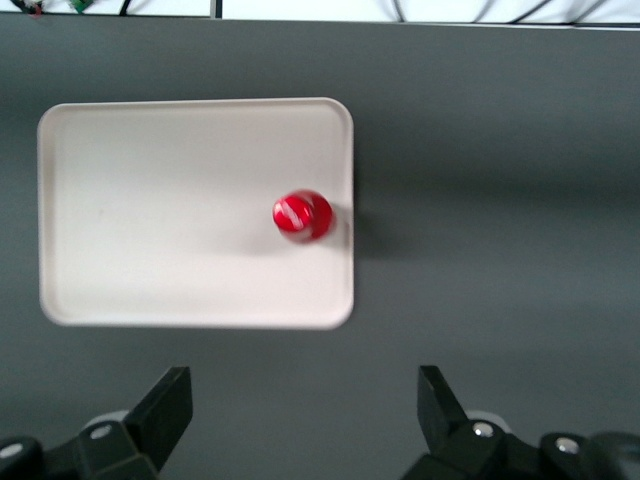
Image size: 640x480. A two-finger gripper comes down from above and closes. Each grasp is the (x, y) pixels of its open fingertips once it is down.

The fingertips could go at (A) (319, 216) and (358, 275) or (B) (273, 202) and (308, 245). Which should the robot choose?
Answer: B

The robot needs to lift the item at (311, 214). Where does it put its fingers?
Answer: [[291, 188], [312, 242]]

